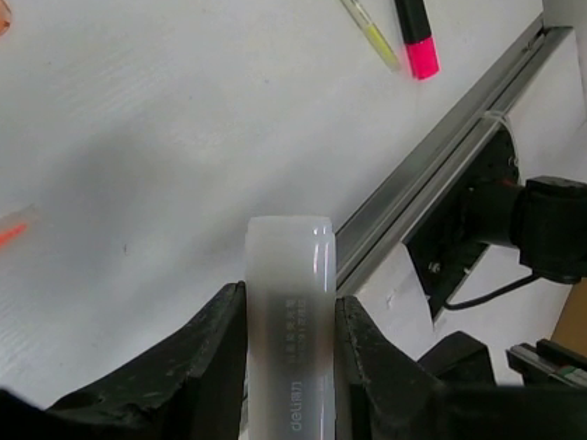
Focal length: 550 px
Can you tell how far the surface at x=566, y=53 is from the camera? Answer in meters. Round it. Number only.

0.67

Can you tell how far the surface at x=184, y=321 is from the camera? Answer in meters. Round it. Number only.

0.36

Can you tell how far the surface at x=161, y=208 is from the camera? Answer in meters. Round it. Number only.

0.34

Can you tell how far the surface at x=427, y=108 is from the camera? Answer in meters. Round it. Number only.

0.51

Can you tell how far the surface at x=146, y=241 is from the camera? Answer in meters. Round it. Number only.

0.34

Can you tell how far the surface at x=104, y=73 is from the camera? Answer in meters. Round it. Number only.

0.30

